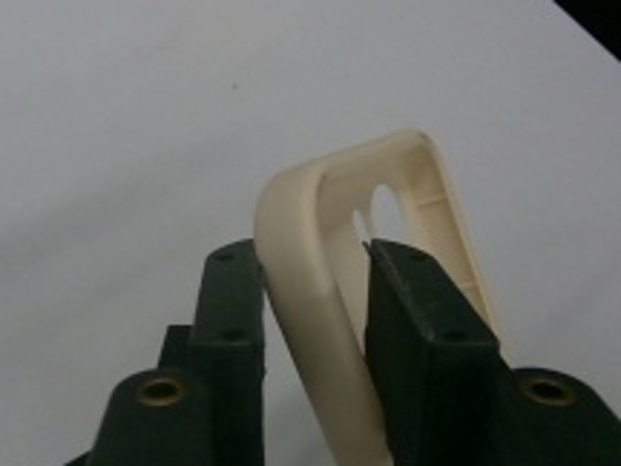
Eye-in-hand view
Quick one: depth of the spot at pixel x=93, y=283? Use inches. A rough figure will do. Use a full sentence.
Relative to the camera, the spot at pixel x=93, y=283 sits at a depth of 9 inches.
Estimate the camera's range to the spot at pixel x=104, y=386. Use inches. A rough figure will do. Use a full sentence.
The spot at pixel x=104, y=386 sits 8 inches from the camera.
how far away is the spot at pixel x=10, y=260 from the camera in this shot
Use inches. A rough figure will do. Use a full sentence.
The scene depth at the spot at pixel x=10, y=260 is 9 inches.
Is the spot at pixel x=96, y=47 less than 17 inches away from where the picture was taken? Write 1 for yes and 0 for no.
1
I need to know which is nearer the camera, the spot at pixel x=585, y=194 or the spot at pixel x=67, y=237. Use a full sentence.
Looking at the spot at pixel x=585, y=194 and the spot at pixel x=67, y=237, the camera sits closer to the spot at pixel x=67, y=237.
Find out if the spot at pixel x=288, y=461 is farther than 20 inches from the camera
Write 1 for yes and 0 for no.
0
how far is the spot at pixel x=10, y=260 from the spot at pixel x=96, y=47 in real life
Use inches. A rough figure will do. Use a full sentence.
distance from the spot at pixel x=96, y=47 to the spot at pixel x=10, y=260 is roughly 5 inches
